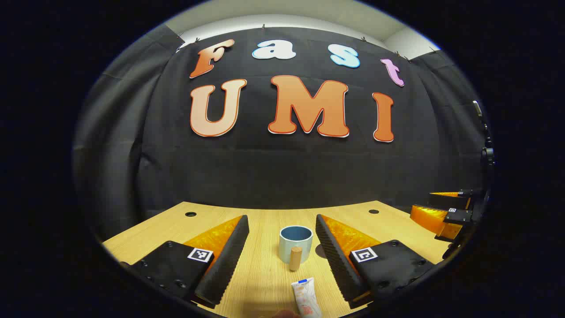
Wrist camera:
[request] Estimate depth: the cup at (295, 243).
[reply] 9.5 inches
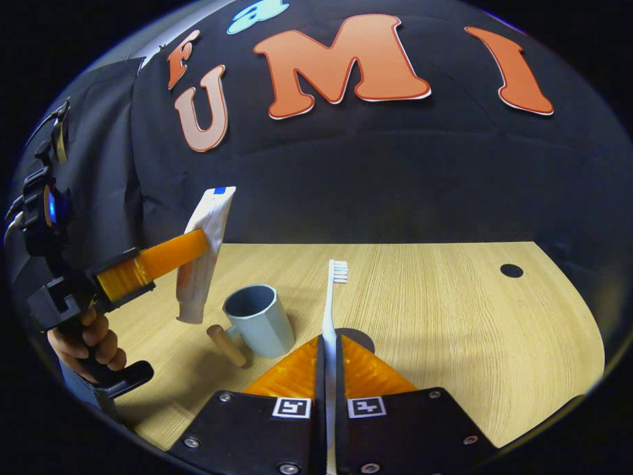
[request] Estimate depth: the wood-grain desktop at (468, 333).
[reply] 8.1 inches
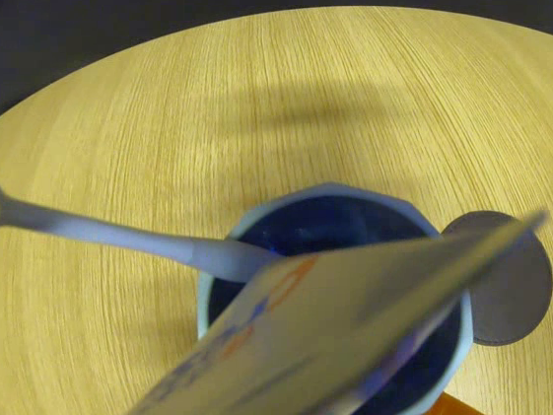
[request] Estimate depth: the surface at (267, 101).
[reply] 10.9 inches
